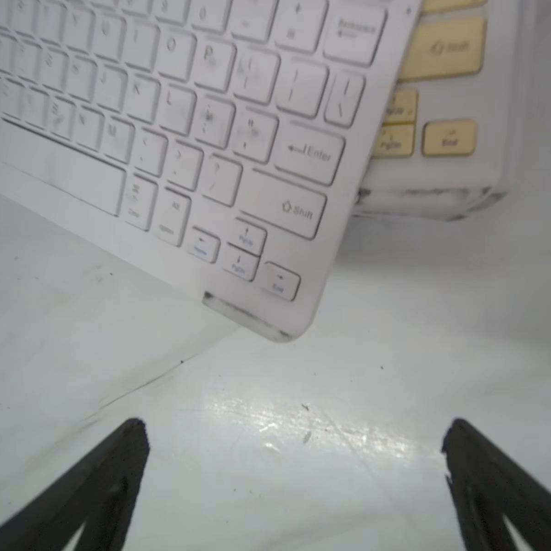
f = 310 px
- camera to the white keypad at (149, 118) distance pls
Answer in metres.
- Around 0.121 m.
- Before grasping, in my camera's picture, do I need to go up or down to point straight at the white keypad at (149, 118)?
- Up.
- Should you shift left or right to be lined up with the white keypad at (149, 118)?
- Left.
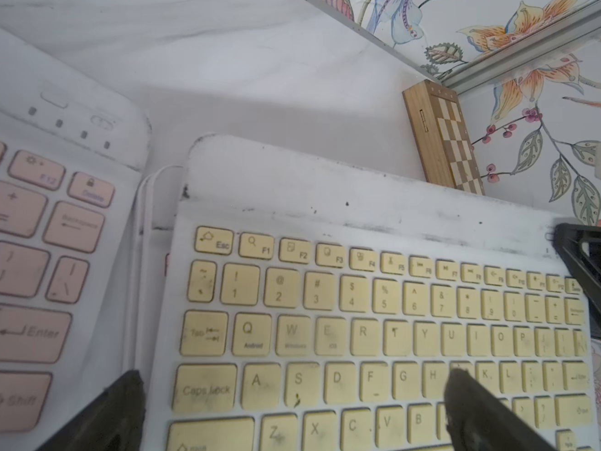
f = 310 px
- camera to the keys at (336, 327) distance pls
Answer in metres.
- Around 0.119 m.
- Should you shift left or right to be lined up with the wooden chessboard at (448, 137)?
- Right.
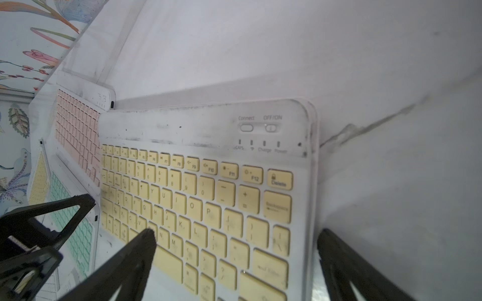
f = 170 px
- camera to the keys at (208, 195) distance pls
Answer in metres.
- Around 0.118 m.
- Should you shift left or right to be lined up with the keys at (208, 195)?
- Left.
